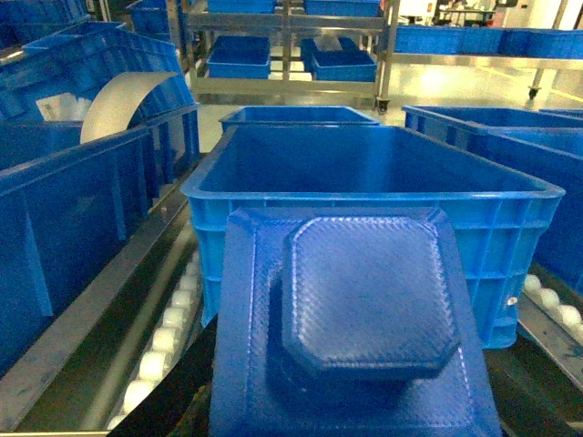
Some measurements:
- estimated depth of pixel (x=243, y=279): 64 mm
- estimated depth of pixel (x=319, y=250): 61 mm
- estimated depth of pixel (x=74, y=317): 367 mm
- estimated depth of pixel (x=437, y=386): 62 mm
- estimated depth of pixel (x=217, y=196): 278 mm
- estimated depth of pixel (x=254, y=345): 62 mm
